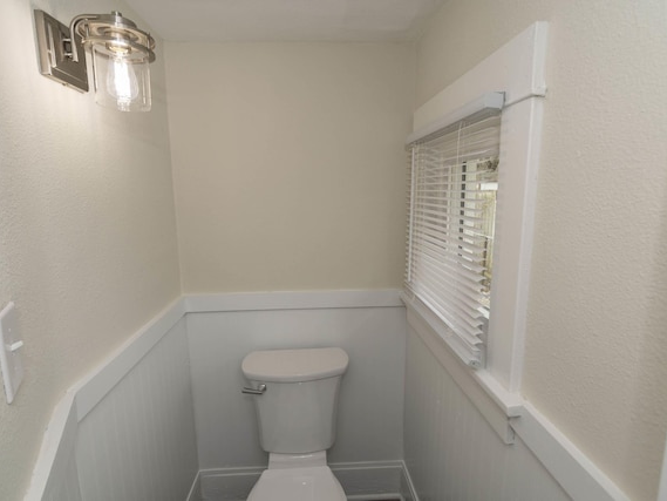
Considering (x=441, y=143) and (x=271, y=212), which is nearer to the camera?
(x=441, y=143)

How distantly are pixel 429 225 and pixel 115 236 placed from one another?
3.44 feet

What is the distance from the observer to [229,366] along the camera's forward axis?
66.8 inches

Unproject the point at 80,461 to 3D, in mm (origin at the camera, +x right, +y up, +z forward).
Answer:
(-619, -515, 854)

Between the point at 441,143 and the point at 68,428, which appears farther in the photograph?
the point at 441,143

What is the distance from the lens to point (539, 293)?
0.75m

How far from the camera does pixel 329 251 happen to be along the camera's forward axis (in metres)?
1.64

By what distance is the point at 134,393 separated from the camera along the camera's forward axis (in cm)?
115

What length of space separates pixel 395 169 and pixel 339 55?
540mm

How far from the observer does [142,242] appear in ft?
4.05

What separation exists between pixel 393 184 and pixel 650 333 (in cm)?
118

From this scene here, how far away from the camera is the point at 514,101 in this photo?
782mm

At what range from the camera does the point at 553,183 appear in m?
0.70

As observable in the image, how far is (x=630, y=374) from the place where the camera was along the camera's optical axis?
1.81 feet

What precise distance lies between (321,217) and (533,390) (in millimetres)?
1072

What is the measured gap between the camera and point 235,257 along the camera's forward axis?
162 centimetres

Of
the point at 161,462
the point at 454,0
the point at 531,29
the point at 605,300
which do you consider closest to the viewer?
the point at 605,300

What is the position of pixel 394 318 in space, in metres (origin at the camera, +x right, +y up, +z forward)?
(0.30, -0.33, 1.71)

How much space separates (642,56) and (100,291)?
1247 millimetres

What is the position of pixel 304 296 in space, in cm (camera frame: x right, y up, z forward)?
(-14, -22, 166)

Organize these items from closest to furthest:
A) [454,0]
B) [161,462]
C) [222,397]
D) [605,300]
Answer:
[605,300] → [454,0] → [161,462] → [222,397]

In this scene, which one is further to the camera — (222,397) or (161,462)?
(222,397)

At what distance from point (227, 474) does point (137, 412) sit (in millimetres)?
842
